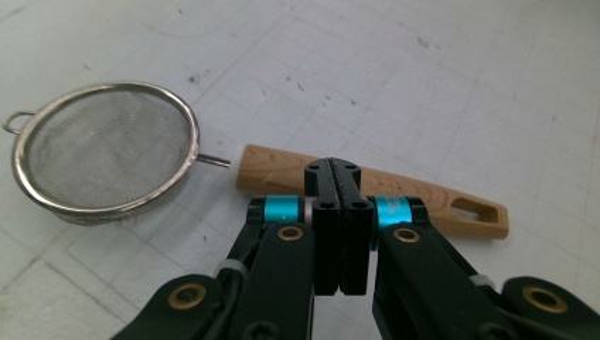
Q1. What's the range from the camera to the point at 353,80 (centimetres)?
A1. 17.9

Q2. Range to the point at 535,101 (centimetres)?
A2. 18.5

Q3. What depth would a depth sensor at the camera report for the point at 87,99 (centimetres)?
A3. 15.3

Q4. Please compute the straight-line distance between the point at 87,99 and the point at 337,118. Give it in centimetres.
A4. 12.8

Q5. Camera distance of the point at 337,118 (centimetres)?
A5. 16.5

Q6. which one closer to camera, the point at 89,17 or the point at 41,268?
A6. point at 41,268

